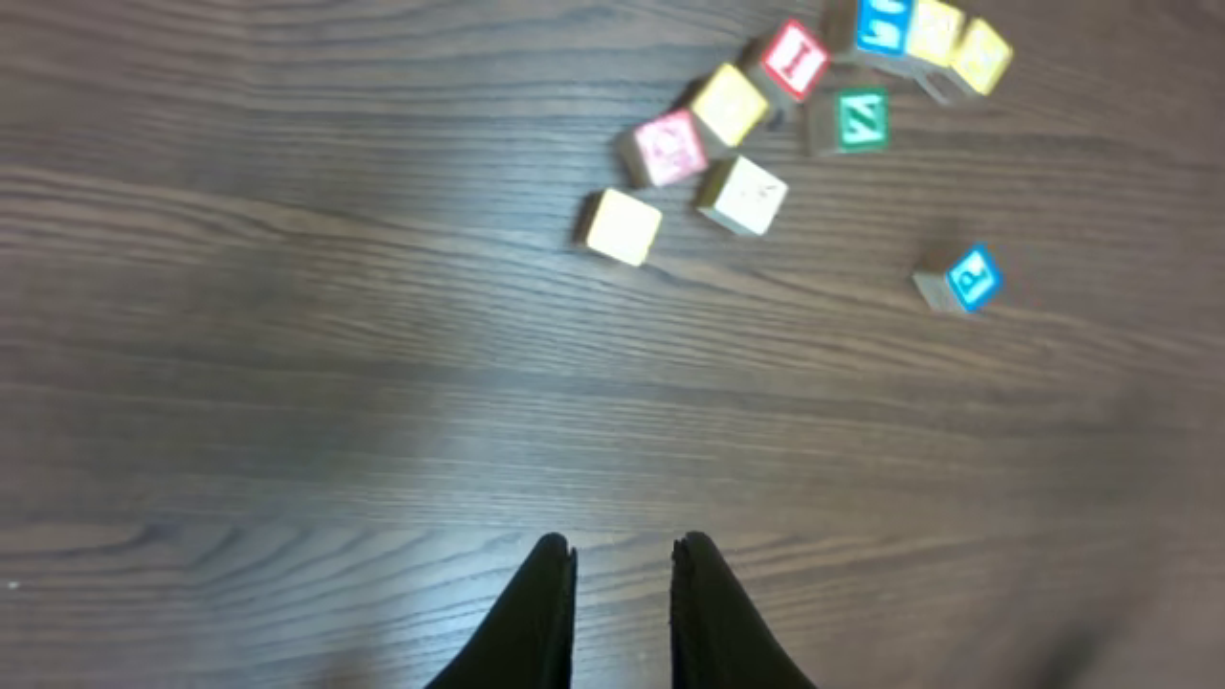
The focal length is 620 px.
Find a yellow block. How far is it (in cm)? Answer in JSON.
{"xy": [730, 108], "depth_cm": 30.7}
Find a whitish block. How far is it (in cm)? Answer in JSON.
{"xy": [741, 198], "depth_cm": 31.8}
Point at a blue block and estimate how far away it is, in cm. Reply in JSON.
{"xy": [883, 29], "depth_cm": 32.1}
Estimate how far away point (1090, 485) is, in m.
0.46
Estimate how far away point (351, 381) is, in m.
0.31
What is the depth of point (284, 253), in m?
0.29
